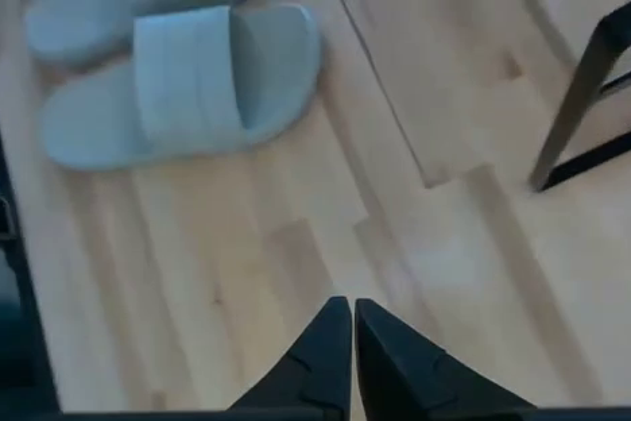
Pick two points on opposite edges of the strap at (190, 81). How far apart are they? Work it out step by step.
True size: about 6.8 cm
Endpoints: (137, 87), (232, 77)
Size in pixels = sqrt((232 - 137)^2 + (87 - 77)^2) = 96 px
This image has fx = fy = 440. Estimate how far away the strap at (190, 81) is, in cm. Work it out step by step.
Depth = focal length * true size / size in pixels = 440 * 6.8 / 96 = 31.2 cm
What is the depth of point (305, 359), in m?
0.071
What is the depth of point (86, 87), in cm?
37.2
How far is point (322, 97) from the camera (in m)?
0.335
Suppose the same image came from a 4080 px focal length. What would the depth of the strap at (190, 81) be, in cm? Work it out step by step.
Depth = focal length * true size / size in pixels = 4080 * 6.8 / 96 = 289.0 cm
